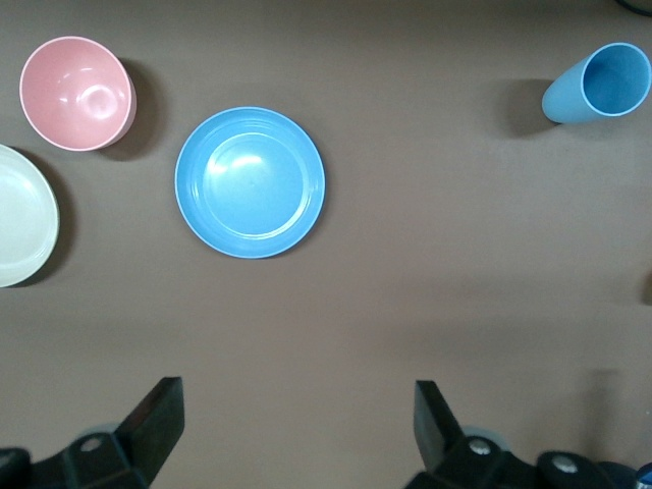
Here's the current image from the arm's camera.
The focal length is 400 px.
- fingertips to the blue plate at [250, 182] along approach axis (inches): 15.5
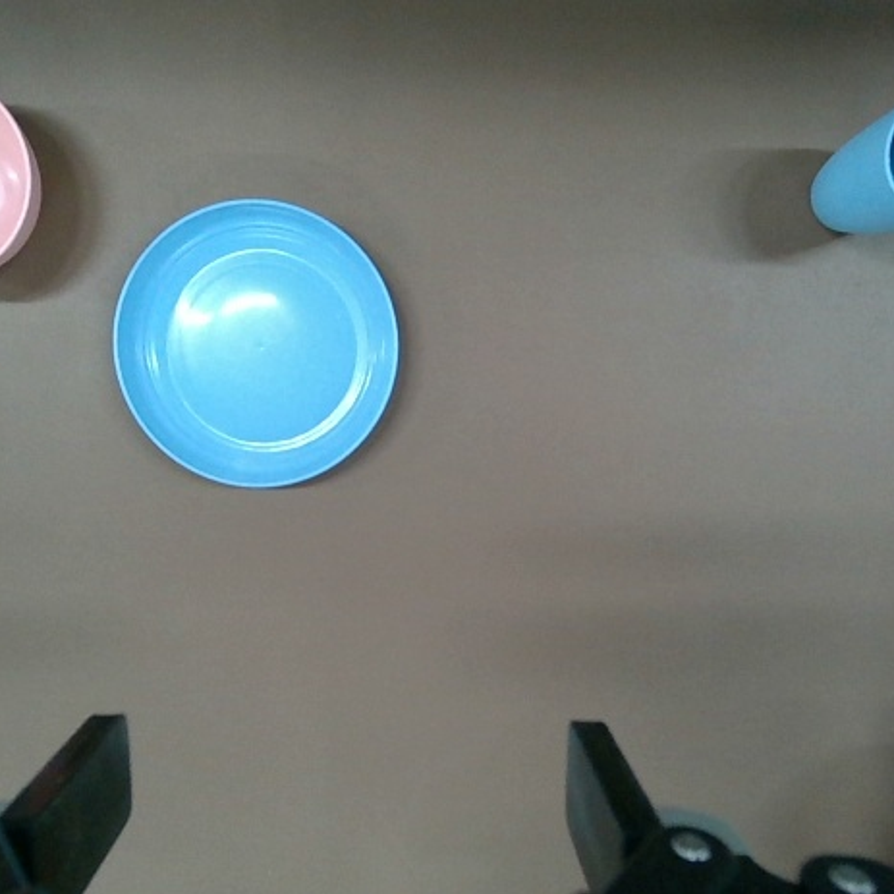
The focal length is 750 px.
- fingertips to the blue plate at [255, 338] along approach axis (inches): 15.4
